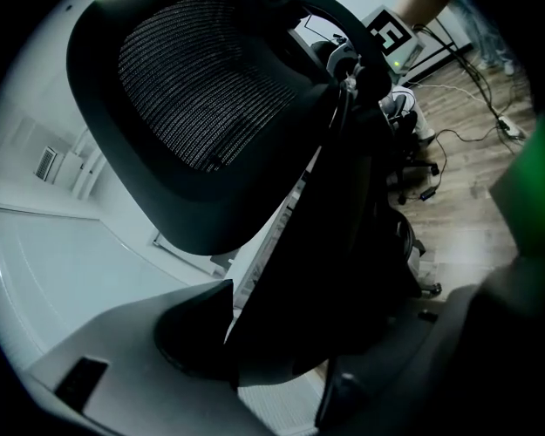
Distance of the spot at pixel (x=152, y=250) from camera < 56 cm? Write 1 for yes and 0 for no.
0
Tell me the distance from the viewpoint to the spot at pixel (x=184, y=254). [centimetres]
around 154.2 cm
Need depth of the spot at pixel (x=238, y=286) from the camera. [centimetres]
around 96.9 cm
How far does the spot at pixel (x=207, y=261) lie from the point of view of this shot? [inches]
around 64.5 in
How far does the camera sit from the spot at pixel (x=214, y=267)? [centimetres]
around 166.0 cm
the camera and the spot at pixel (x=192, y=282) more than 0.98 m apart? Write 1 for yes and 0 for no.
1
